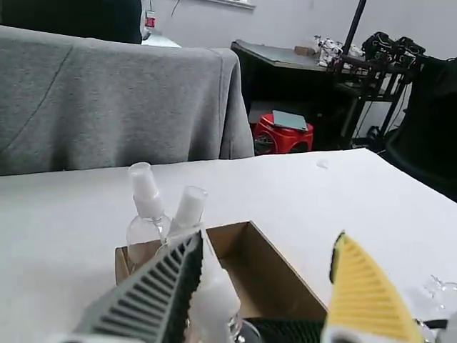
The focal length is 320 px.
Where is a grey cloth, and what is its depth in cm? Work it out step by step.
Position in the image: (108, 99)
Endpoints: (126, 43), (126, 165)
Span in pixels = 165 − 43 = 122 px
Real span ≈ 18.3 cm
Depth = focal length × real span / span in pixels = 320 × 18.3 / 122 = 48.0 cm
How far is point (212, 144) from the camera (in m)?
0.545
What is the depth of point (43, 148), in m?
0.460
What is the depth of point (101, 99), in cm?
45.3
